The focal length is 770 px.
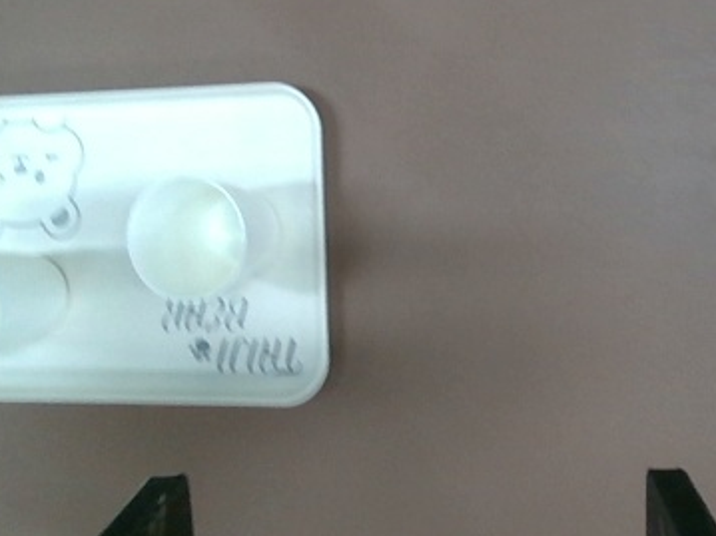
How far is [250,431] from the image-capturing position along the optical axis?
573 millimetres

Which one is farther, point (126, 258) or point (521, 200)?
point (126, 258)

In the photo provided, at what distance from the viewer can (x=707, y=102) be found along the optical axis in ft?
1.51

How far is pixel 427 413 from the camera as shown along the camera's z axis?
534 mm

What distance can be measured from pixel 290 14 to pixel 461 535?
37.6cm

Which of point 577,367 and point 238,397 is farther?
point 238,397

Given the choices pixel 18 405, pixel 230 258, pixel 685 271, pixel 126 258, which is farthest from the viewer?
pixel 18 405

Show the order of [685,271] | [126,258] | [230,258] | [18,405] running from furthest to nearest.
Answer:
[18,405], [126,258], [230,258], [685,271]

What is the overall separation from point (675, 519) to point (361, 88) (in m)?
0.43

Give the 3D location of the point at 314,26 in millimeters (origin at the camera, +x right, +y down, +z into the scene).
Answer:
(-30, -166, 529)

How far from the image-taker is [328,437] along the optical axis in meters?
0.56

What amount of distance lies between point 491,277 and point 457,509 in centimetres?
16.0

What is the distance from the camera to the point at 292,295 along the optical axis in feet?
1.80

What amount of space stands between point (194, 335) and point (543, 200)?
0.27 metres

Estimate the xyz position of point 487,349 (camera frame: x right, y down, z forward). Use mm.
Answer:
(87, 55, 517)

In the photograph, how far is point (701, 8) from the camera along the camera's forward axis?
45.5 cm

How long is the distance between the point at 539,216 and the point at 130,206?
29.2 centimetres

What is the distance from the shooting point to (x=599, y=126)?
0.48m

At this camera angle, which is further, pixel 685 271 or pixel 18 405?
pixel 18 405

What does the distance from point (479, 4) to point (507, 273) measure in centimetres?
18.0

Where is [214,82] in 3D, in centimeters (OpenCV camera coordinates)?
(-10.0, -13.1, 55.4)

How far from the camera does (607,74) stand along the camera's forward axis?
476mm

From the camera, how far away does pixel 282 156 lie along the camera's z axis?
54.1 centimetres
